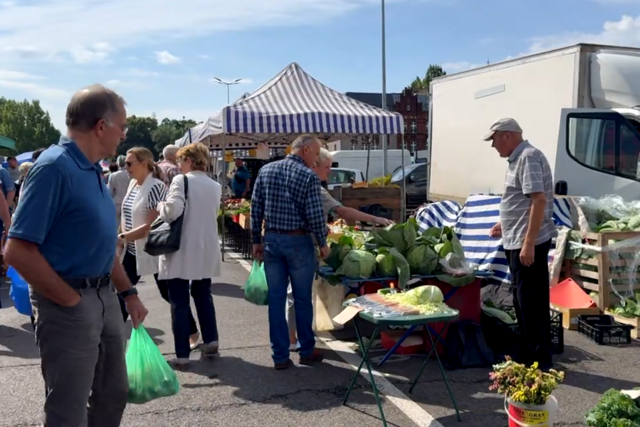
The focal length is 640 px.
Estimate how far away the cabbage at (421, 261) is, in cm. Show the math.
Edges: (406, 259), (438, 259)
True size ≈ 27.8 cm
Size in the image = 438 − 406 = 32 px
Distance = focal length × true size ÷ size in the image = 640 × 27.8 ÷ 32 = 556.0 cm
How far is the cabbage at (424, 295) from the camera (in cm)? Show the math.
Edges: (404, 295), (442, 293)
True size ≈ 26.2 cm
Size in the image = √((442 − 404)² + (295 − 293)²) = 38 px
Distance = focal length × true size ÷ size in the image = 640 × 26.2 ÷ 38 = 441.3 cm
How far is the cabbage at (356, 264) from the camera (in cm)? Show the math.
Edges: (337, 269), (375, 269)
True size ≈ 33.0 cm
Size in the image = 375 − 337 = 38 px
Distance = focal length × true size ÷ size in the image = 640 × 33.0 ÷ 38 = 555.8 cm
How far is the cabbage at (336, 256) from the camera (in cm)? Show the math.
Edges: (350, 245), (333, 270)
True size ≈ 27.0 cm
Size in the image = √((350 − 333)² + (270 − 245)²) = 30 px
Distance = focal length × true size ÷ size in the image = 640 × 27.0 ÷ 30 = 576.0 cm
